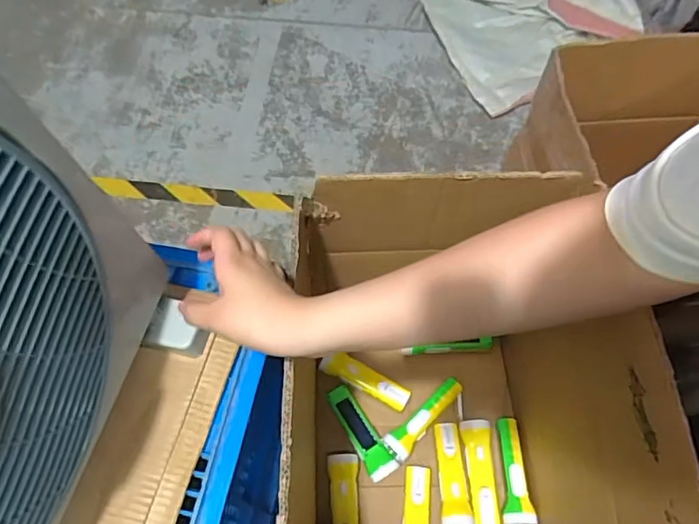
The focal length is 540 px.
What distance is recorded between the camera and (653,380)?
53.7 cm

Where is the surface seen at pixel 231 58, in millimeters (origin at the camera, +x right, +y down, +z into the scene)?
(-309, -533, 1418)

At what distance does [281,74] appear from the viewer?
54.58 inches

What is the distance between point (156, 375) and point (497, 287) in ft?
1.039

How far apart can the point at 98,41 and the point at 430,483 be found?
54.86 inches

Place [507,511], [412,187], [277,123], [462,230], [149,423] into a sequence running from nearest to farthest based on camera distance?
[149,423]
[412,187]
[462,230]
[507,511]
[277,123]

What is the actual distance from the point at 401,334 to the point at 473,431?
58.7cm

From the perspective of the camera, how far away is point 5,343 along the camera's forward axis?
0.305m

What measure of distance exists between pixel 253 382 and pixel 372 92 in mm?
1024

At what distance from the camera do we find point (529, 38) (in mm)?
1450

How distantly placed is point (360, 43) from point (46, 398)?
51.46 inches

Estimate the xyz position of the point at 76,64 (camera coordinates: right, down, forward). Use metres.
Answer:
(-0.696, -0.503, 1.381)

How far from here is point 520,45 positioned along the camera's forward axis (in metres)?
1.439

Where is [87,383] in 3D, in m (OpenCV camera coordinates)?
(-0.188, 0.087, 0.389)

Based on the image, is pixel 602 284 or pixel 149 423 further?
pixel 149 423

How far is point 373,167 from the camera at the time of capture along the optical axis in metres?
1.251

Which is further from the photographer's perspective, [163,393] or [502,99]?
[502,99]

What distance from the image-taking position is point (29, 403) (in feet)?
1.079

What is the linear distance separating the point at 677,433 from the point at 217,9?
1.494 m

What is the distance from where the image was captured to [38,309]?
1.070ft

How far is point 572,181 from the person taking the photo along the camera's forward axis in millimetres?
639

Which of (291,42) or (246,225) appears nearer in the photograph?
(246,225)

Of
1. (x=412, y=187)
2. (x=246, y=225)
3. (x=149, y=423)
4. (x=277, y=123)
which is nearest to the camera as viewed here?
(x=149, y=423)
